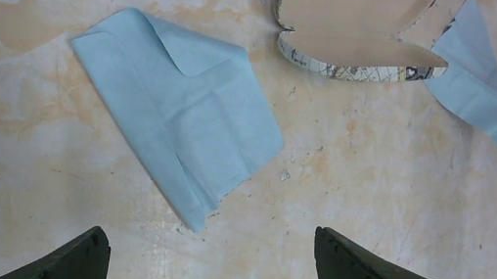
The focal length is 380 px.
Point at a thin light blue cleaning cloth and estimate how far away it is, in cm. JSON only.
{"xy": [181, 92], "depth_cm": 24.9}
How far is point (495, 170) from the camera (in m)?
0.46
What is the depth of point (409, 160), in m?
0.37
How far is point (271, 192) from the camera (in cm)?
29.1
